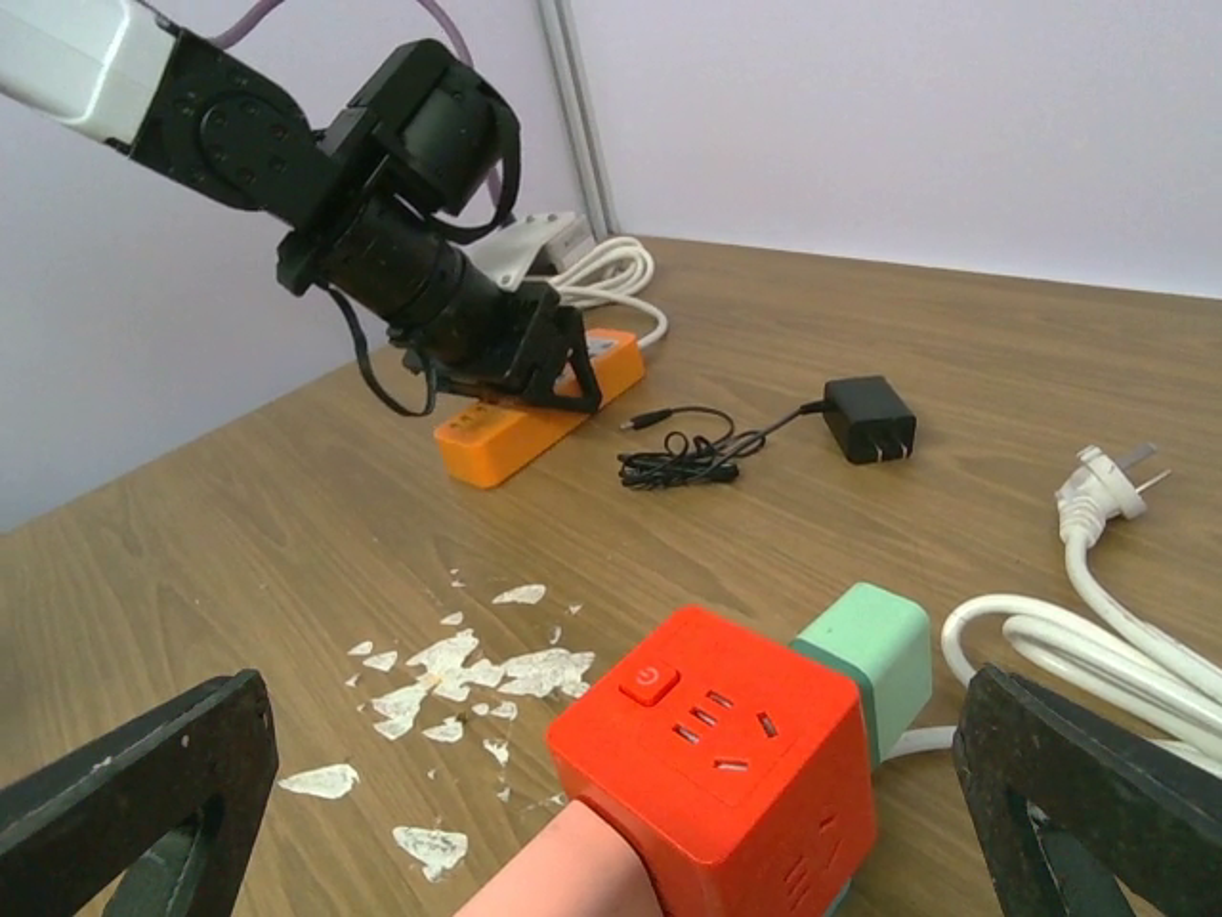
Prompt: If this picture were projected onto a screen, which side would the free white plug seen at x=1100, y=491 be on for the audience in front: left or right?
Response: right

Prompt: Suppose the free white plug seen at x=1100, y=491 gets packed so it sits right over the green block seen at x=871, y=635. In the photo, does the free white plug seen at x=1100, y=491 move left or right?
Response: left

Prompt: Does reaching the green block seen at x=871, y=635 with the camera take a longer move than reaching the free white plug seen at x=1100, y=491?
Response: no

